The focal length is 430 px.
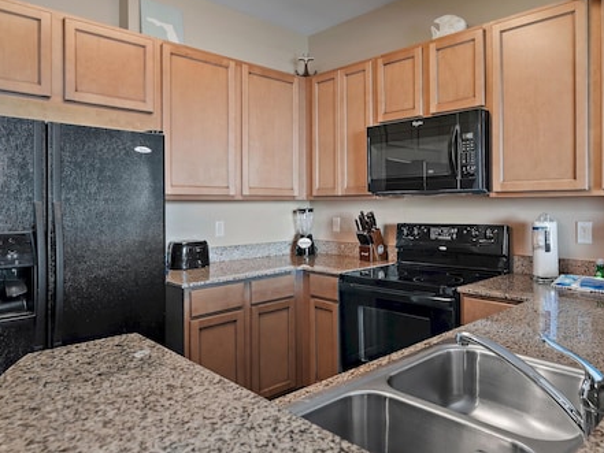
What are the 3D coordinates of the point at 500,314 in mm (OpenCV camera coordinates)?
(715, 314, 1518)

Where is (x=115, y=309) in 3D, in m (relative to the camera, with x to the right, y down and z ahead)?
(-0.86, 0.39, 2.12)

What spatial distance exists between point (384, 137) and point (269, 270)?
3.56 ft

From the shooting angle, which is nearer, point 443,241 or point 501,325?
point 501,325

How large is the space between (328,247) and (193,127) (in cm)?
142

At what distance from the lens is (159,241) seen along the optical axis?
2263 mm

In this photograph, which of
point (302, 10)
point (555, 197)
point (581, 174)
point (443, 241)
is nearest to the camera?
point (581, 174)

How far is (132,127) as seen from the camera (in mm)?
2657

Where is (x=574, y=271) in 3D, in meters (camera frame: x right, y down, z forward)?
(1.42, 0.24, 2.16)

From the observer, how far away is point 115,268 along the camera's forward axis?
2.12 metres

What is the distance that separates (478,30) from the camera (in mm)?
2184

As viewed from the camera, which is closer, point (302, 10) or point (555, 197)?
point (555, 197)

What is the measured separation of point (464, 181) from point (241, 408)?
76.3 inches

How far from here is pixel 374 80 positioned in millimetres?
2723

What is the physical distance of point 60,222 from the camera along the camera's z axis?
6.43 ft

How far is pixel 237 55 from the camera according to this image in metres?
3.22

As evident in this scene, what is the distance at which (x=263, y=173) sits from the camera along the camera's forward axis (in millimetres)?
3034

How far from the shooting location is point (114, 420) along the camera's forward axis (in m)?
0.61

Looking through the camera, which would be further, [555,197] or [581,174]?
[555,197]

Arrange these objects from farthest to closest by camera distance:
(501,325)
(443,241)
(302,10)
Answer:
(302,10) → (443,241) → (501,325)

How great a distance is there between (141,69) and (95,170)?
76 cm

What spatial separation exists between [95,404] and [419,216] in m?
2.49

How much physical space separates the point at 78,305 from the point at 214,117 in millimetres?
1353
